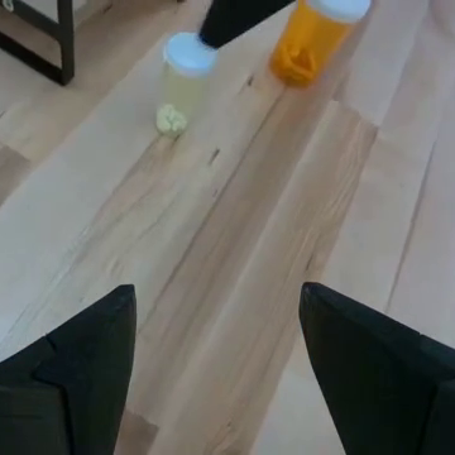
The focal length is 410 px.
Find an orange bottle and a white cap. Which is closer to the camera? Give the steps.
Orange bottle: at (321, 23), depth ≈ 25.9 cm
White cap: at (190, 54), depth ≈ 21.2 cm
Depths: 21.2 < 25.9
Closer: white cap
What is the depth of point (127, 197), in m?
0.239
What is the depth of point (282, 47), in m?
0.297
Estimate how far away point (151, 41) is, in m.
0.296
